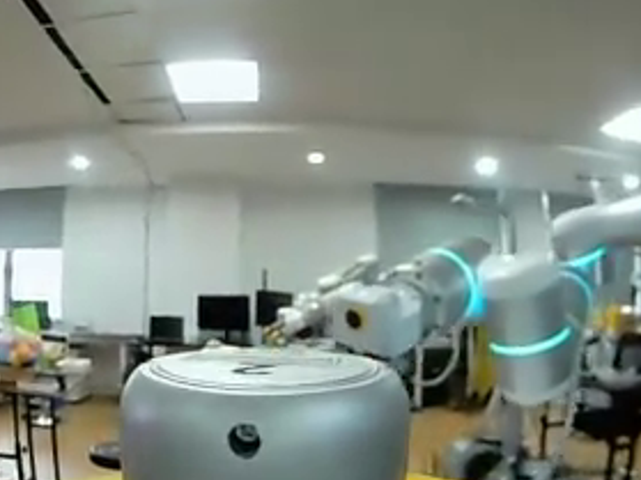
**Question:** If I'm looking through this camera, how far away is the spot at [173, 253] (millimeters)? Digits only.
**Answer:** 4559

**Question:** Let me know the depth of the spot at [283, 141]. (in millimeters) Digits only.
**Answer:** 4187

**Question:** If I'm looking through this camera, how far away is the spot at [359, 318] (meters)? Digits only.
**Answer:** 0.501

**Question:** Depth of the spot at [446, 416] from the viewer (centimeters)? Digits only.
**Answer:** 401.0

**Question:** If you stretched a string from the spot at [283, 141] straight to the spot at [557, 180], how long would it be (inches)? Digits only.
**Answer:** 119.5

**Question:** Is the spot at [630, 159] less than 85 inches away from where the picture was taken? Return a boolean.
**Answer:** False

